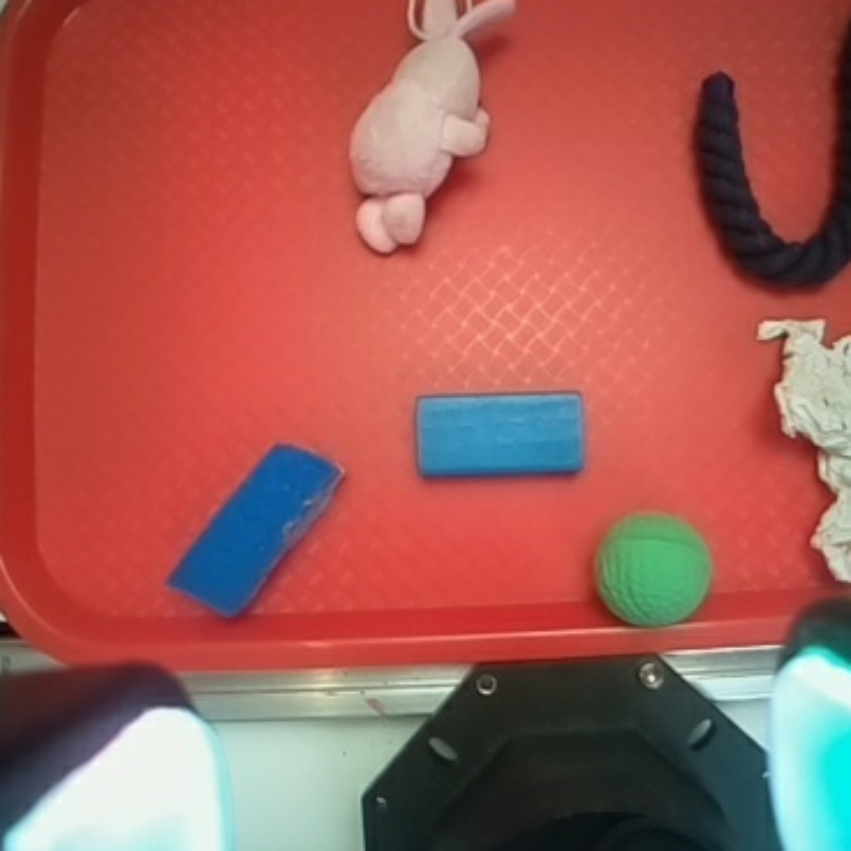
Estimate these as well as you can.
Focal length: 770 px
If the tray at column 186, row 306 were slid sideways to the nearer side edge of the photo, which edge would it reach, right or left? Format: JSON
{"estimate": "left"}
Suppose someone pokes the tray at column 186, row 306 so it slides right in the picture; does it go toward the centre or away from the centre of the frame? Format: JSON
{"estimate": "toward the centre"}
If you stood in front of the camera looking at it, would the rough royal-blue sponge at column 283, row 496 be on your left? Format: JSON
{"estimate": "no"}
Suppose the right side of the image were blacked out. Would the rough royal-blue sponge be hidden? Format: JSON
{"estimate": "no"}
